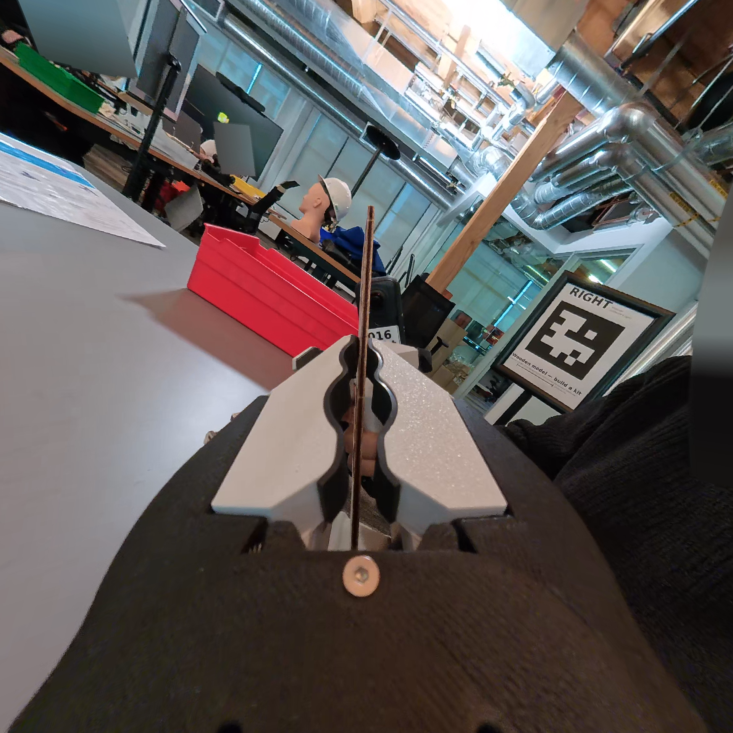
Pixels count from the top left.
What's the depth of the grey table near (79, 396) in this frame? Answer in a sentence.
=> The camera is 22cm from the grey table near (79, 396).
What distance separates the spot at (303, 18) from the camera? Answer in a sentence.
=> It's roughly 387cm from the lens.
Tell me whether the red bin near (270, 293) is closer to the camera than the dark sleeve near (634, 496).
=> no
What depth does the camera see the printed sheet near (59, 190) at? Answer in a sentence.
=> I'd say 49cm.
Which of the spot at (287, 230) or the thin wooden panel near (364, 301) is the shorter distance from the camera? Answer in a sentence.
=> Pretty sure it's the thin wooden panel near (364, 301).
How far away from the viewer does the spot at (178, 257) sit? Tell me briefly.
=> About 57cm.
